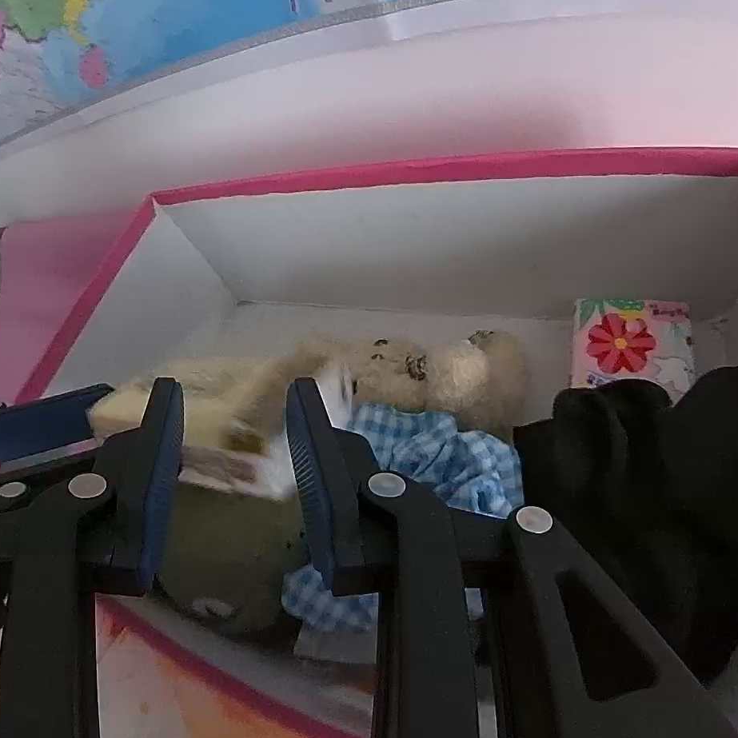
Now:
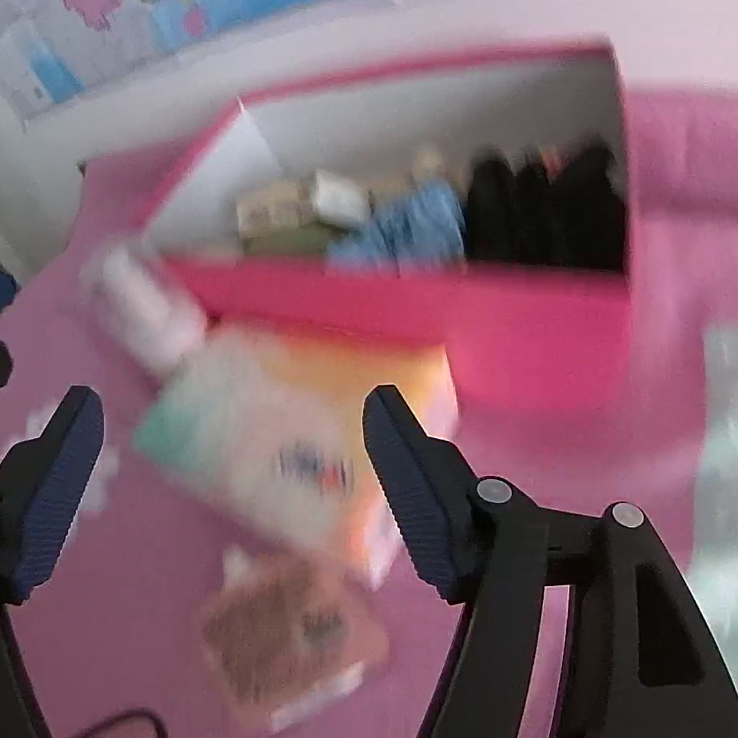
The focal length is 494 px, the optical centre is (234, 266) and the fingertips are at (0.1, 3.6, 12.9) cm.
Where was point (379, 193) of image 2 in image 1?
[367, 386]
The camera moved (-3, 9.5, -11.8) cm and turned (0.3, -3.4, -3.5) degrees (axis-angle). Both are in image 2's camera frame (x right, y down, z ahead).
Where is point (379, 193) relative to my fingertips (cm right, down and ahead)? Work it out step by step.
Same point in image 1: (367, 386)
Lens distortion: small
Without the rotation = (367, 386) rotated by (-0.3, 3.4, 3.5) degrees = (391, 400)
Shift in y = 400 - 193 = 207 px
Pixels from centre = 400 - 266 = 134 px
Depth = (focal length · move down - pixels from centre · move ahead) / shift = (494 · 9.5 - 134 · (-11.8)) / 207 = (4693 - (-1581.2)) / 207 = 6274.2 / 207 = 30.3 cm
Right of the camera ≈ 9.3 cm
Down from the camera ≈ -4.7 cm
Offset = (right, down, depth) - fingertips = (9.3, -4.7, 30.3) - (0.1, 3.6, 12.9) = (9.2, -8.3, 17.4) cm
Between the fingers? no
